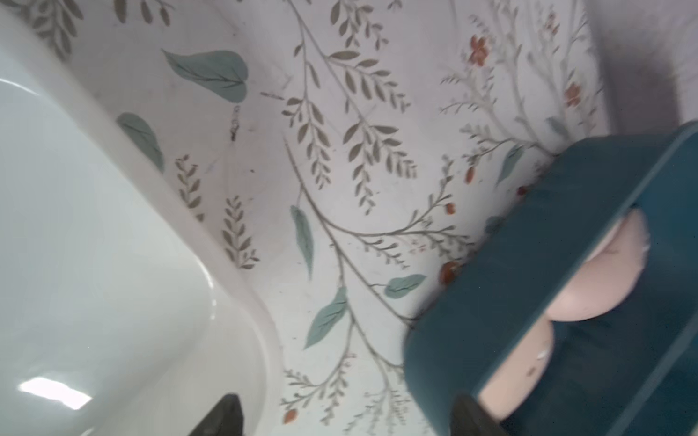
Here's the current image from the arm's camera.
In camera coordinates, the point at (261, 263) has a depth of 6.3 inches.
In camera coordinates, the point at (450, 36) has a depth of 7.1 inches.
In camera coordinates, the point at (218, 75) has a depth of 5.4 inches.
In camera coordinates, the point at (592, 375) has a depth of 9.6 inches.
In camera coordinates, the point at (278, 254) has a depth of 6.4 inches.
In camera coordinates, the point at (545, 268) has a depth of 6.5 inches.
